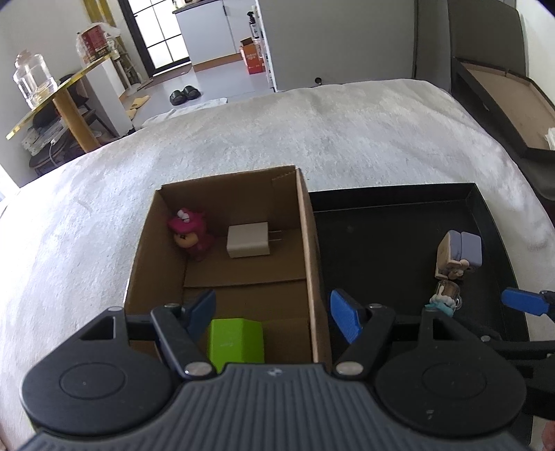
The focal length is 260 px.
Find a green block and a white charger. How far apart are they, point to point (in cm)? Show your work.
Green block: pixel (236, 342), depth: about 19.2 cm
White charger: pixel (248, 239), depth: about 28.3 cm
Offset across the image: about 7.9 cm
Depth offset = 28.3 - 19.2 = 9.1 cm
Total distance = sqrt(offset across the image^2 + depth offset^2) = sqrt(7.9^2 + 9.1^2) = 12.1 cm
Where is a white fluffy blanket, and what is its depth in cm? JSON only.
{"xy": [312, 132], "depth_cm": 45.0}
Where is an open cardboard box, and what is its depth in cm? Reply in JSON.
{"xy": [309, 243], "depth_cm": 19.2}
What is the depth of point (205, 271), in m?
0.291
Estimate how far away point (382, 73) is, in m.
1.307
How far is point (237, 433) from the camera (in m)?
0.039
